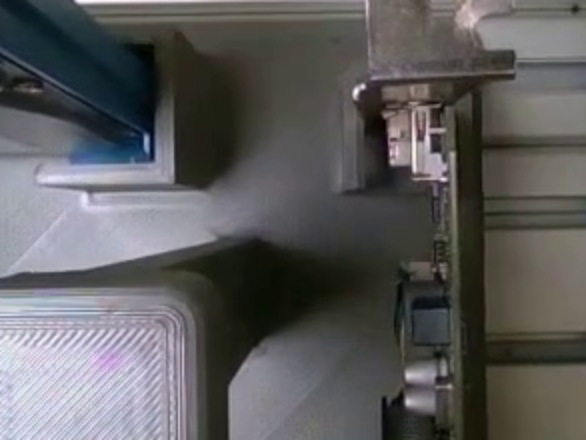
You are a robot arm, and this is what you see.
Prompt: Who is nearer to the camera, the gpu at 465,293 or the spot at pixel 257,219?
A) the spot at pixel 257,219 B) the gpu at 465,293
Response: B)

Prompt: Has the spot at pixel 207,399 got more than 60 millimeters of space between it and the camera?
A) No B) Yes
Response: B)

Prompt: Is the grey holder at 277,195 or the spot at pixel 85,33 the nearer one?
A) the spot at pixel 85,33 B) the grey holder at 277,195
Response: A)

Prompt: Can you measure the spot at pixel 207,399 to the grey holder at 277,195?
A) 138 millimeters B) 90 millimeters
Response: A)

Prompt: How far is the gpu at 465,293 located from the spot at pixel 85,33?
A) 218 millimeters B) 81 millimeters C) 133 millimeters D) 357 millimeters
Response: B)

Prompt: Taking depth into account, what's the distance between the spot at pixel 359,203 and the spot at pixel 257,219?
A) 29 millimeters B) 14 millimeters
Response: A)

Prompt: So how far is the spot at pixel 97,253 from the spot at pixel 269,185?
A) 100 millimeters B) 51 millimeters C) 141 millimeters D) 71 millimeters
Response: B)

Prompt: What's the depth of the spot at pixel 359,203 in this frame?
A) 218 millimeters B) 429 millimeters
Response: A)

